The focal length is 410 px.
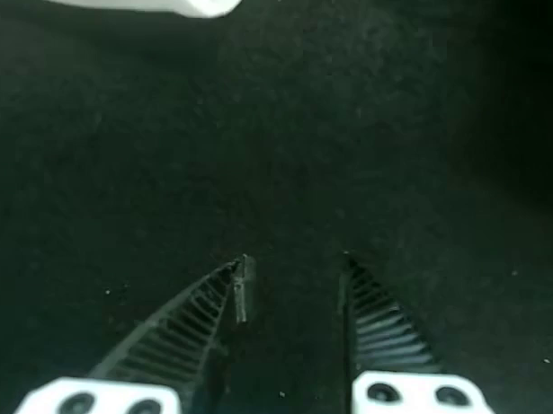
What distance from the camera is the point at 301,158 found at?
0.509 ft

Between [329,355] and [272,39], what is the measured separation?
12.4cm

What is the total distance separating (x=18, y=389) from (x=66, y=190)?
0.272 feet

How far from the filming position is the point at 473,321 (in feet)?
0.546

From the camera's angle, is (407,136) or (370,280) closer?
(370,280)

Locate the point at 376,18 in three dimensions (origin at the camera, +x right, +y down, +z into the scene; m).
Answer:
(0.037, -0.069, 0.149)

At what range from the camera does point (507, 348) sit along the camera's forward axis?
0.169 meters

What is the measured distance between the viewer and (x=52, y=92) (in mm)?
148

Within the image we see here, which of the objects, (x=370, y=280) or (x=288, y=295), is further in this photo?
(x=288, y=295)

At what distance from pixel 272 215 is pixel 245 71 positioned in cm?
5.5

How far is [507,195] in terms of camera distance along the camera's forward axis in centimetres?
16.0

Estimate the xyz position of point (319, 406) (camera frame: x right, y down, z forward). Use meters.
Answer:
(0.017, 0.081, 0.168)

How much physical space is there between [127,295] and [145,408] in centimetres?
9.2

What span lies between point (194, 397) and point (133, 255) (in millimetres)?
90

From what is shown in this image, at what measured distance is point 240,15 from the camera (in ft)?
0.483

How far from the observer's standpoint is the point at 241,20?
14.8 centimetres

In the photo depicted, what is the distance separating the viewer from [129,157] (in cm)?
15.3

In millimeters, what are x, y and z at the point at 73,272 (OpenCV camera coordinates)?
(-78, 25, 158)

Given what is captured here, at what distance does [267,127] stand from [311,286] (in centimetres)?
6.4

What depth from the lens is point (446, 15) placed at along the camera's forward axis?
0.492ft

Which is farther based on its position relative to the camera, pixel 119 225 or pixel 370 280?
pixel 119 225
